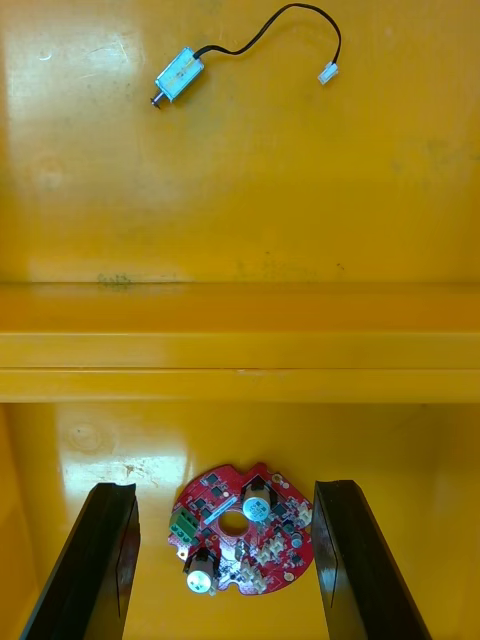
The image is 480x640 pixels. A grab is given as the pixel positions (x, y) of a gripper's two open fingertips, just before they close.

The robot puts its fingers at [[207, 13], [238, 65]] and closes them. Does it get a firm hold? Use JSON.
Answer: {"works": false, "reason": "misses"}

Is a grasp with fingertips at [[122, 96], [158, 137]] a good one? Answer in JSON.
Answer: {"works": false, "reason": "misses"}

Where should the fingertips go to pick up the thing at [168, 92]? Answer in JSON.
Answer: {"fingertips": [[151, 52], [200, 114]]}

